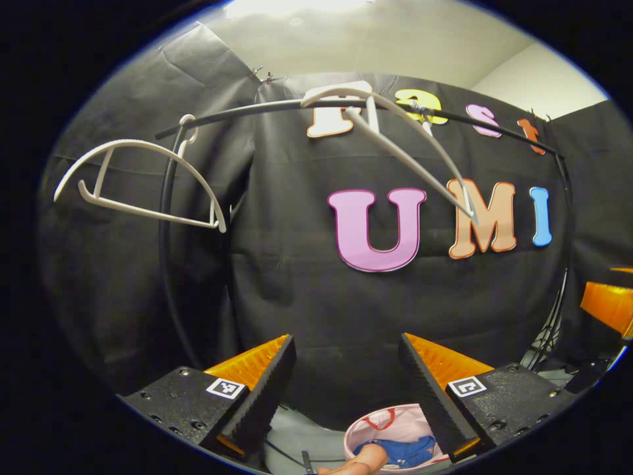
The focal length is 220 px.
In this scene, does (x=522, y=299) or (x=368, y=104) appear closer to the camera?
(x=368, y=104)

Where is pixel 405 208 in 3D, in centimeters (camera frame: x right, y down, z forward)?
(27.1, -10.2, 60.3)

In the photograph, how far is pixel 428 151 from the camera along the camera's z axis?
1.920 ft

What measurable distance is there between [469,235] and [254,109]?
0.69 m

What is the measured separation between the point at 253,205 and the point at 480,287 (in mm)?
836

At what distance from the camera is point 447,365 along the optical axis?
0.08 metres

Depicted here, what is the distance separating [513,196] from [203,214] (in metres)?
1.03

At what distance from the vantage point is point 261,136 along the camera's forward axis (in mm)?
666

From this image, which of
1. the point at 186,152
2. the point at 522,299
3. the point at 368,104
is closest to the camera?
the point at 368,104

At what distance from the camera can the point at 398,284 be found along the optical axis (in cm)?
60.6

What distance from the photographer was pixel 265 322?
2.064 feet

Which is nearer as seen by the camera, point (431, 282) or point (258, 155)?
point (431, 282)

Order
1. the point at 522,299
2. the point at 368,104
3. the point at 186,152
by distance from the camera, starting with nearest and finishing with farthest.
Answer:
the point at 368,104 < the point at 186,152 < the point at 522,299

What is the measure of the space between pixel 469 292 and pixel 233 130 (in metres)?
1.01

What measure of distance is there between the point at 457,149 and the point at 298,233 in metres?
0.66

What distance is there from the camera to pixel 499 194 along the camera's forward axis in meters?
0.53

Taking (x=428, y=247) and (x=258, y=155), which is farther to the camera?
(x=258, y=155)

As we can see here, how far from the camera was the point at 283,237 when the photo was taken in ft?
2.16

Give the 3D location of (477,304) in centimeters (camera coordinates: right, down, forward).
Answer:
(55.3, 27.1, 54.2)

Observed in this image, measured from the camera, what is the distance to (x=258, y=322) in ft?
2.06

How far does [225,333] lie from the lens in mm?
565

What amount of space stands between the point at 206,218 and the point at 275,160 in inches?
12.69

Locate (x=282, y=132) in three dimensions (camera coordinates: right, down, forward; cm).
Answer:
(-13.6, -42.8, 67.0)
